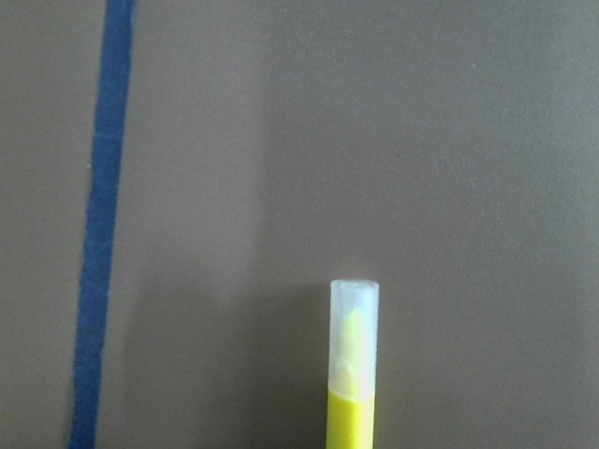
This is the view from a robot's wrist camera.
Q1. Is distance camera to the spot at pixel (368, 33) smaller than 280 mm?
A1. Yep

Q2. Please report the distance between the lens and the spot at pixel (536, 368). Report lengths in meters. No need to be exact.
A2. 0.15

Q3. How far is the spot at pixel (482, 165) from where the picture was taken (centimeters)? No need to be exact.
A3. 15

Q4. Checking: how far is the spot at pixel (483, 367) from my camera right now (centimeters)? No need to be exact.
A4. 15

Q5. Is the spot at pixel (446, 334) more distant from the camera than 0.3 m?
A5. Nope

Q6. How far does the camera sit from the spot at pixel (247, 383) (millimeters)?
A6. 152

